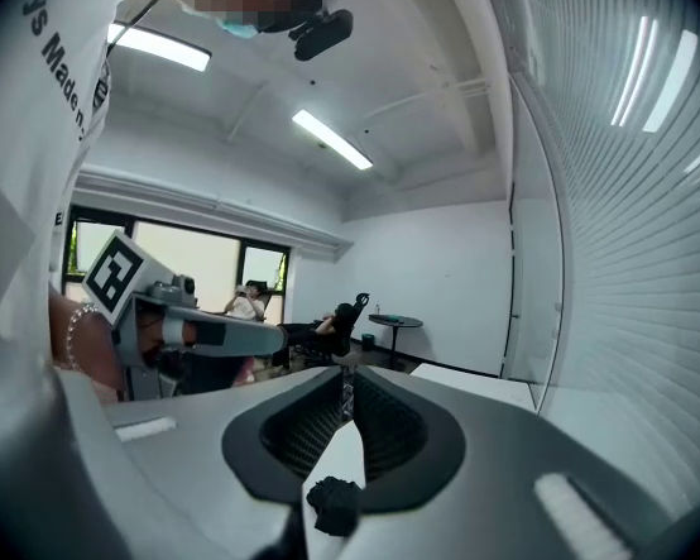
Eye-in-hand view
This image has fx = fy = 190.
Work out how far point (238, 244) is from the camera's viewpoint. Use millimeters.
Estimated at 2981 millimeters.

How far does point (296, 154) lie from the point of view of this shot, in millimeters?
Depth: 2923 millimeters.

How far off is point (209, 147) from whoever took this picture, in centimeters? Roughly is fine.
That's 202 centimeters.

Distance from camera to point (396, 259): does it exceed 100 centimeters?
Yes.

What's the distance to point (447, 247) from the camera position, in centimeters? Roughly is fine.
About 272 centimeters.

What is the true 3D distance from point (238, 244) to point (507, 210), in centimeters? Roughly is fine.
Best guess: 424 centimeters.

